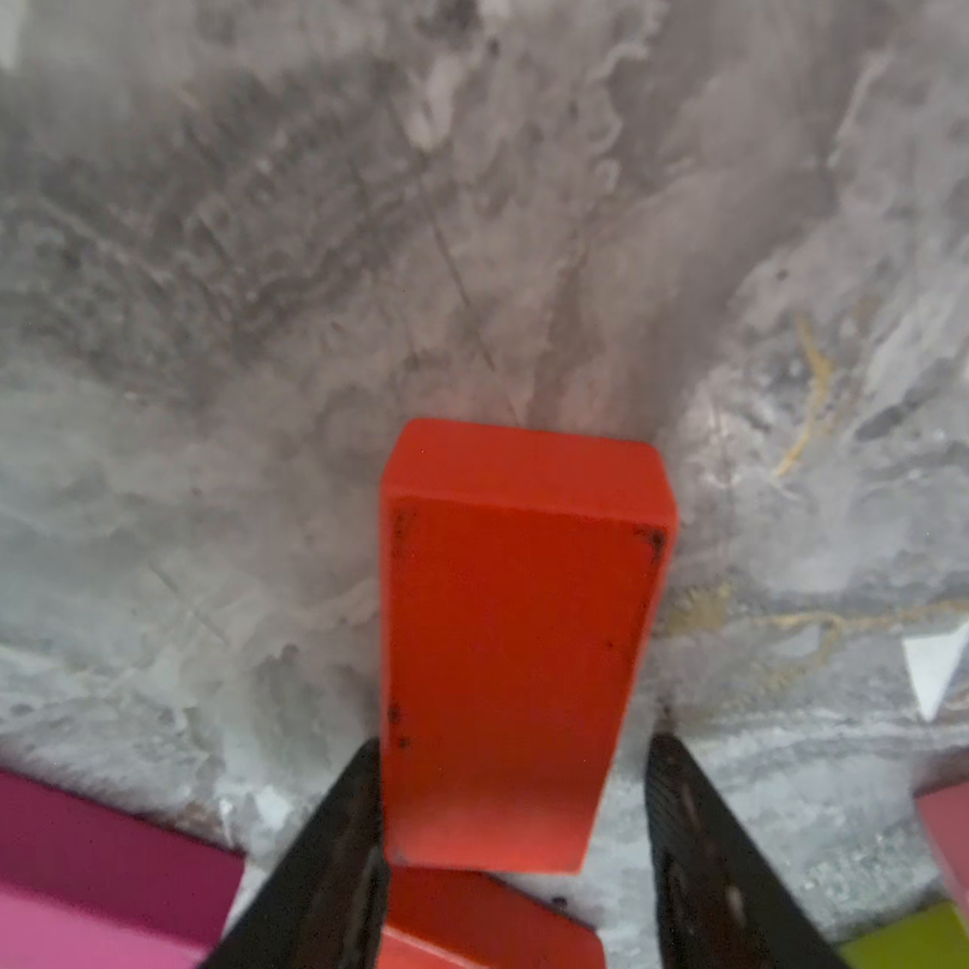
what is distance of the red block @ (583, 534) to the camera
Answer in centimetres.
Its depth is about 5.7 centimetres.
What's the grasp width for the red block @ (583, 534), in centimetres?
Close to 2.8 centimetres.
